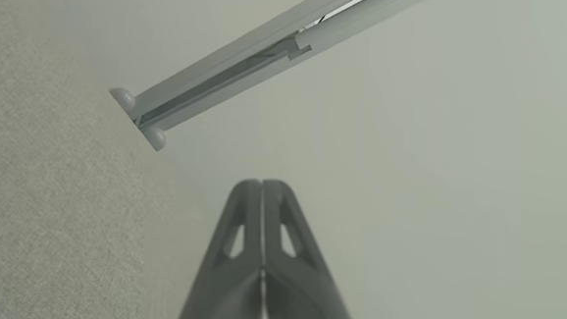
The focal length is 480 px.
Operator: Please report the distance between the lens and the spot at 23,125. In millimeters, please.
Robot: About 264 millimeters.
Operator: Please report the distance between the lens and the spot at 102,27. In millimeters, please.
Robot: About 648 millimeters.
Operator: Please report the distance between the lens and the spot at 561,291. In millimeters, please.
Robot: About 881 millimeters.
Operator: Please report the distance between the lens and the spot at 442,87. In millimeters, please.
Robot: About 703 millimeters.
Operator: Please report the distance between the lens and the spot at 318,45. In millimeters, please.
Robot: About 673 millimeters.
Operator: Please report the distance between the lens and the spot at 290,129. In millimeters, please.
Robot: About 735 millimeters.
